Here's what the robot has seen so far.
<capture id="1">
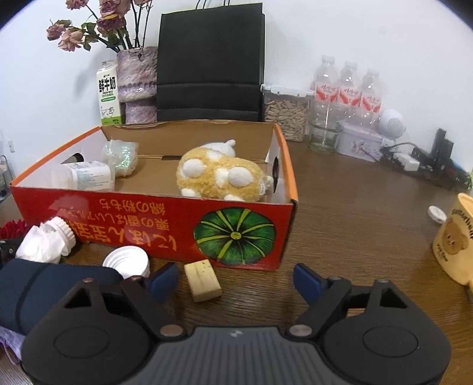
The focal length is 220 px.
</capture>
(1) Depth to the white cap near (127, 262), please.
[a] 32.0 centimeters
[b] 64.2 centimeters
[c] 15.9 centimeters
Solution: c
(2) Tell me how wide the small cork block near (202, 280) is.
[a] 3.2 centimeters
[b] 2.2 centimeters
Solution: b
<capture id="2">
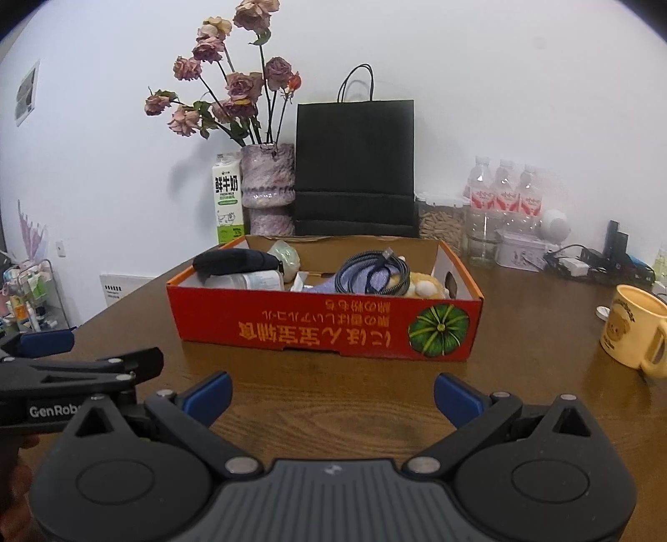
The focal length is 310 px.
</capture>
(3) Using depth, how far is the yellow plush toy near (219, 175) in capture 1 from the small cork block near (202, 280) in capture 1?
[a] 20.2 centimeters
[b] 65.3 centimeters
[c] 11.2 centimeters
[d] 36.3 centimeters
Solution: c
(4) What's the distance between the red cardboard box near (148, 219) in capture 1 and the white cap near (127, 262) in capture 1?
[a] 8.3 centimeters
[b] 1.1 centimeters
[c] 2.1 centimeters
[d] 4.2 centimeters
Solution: d
